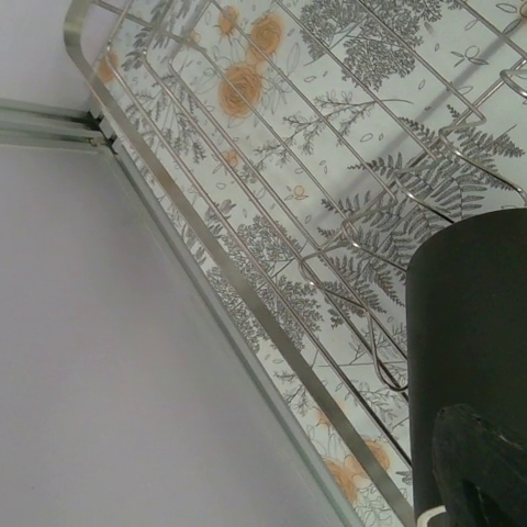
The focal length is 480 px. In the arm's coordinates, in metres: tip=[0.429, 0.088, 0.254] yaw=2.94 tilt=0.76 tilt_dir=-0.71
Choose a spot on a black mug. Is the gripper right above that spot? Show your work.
Black mug: pixel (523, 307)
Where the gripper would land: (414, 319)
Gap right in the image ≈ 0.040 m
Gap up in the image ≈ 0.011 m
Image right, in the arm's axes = (cos(yaw), sin(yaw)) = (cos(2.94), sin(2.94)) = (-0.980, 0.200)
Image up, in the arm's axes = (-sin(yaw), cos(yaw)) = (-0.200, -0.980)
Move = gap right × image right + gap up × image up = 0.040 × (-0.980, 0.200) + 0.011 × (-0.200, -0.980) = (-0.041, -0.003) m
Target = tip + move = (0.429, 0.088) + (-0.041, -0.003) = (0.388, 0.085) m
Length of the move = √((-0.041)² + (-0.003)²) = 0.041 m
Lined up (within 0.02 m)? 0.041 ≥ 0.02, so no
